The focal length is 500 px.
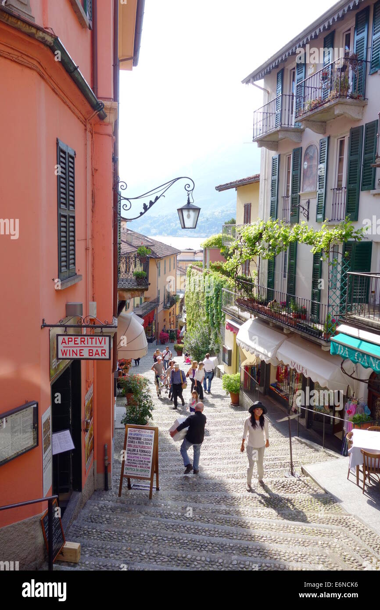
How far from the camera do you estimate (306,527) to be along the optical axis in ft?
25.3

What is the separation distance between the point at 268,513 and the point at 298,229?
25.6 feet

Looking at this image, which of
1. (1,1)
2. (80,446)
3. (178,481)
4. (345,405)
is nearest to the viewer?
(1,1)

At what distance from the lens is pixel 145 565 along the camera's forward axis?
239 inches

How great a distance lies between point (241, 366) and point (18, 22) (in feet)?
47.7

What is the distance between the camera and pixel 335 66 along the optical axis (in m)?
13.3

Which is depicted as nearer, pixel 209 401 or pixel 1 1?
pixel 1 1

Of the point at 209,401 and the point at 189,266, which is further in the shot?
the point at 189,266

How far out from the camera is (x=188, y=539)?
276 inches

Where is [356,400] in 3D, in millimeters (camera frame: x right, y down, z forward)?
(4096, 2352, 12148)

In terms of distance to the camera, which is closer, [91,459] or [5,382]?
[5,382]

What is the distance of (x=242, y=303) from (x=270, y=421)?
16.8ft

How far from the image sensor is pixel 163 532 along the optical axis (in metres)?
7.21

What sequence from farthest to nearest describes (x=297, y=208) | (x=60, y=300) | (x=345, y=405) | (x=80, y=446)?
(x=297, y=208) > (x=345, y=405) > (x=80, y=446) > (x=60, y=300)

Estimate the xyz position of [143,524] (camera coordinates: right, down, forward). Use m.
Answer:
(-0.70, 3.34, 7.52)

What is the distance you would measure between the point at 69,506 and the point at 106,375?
8.51ft

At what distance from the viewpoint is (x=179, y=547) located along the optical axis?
22.2 feet

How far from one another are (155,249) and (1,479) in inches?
1743

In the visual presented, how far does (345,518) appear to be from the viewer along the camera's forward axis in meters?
8.06

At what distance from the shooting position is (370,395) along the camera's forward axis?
12.4 m

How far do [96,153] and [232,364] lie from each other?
15.1 m

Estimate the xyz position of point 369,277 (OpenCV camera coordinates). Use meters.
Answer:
(4.56, -0.70, 12.56)

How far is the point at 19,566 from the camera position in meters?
5.36
